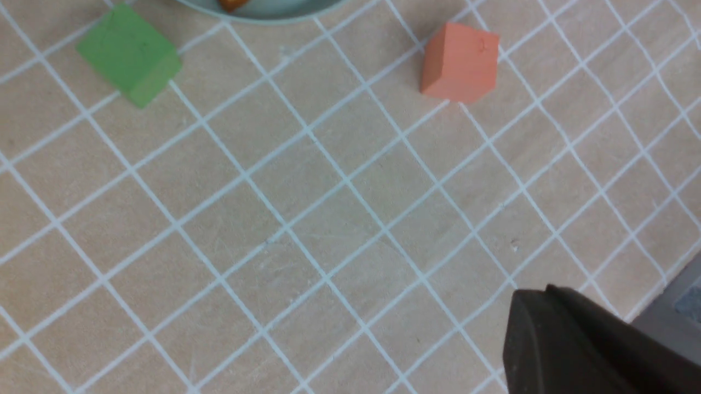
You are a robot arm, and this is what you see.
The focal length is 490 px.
Tell me how far into the scene pixel [529, 140] sits, measured from the camera. In cm, please. Answer in JSON.
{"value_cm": 35.0}
Give the depth of pixel [429, 178] relative to the camera. In cm, please. Answer in JSON.
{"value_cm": 32.9}
Say whether pixel [101, 220] is located less than 20cm from the camera that shot this. Answer in JSON.
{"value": false}
what's the real distance pixel [429, 178] to pixel [626, 45]
In cm, please. Answer in JSON.
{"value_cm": 19.6}
Distance of pixel [626, 45] from the lens? In cm, please. Answer in JSON.
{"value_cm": 38.0}
Tell me if pixel [465, 293] is nearer to the camera than 40cm. Answer in JSON.
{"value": true}
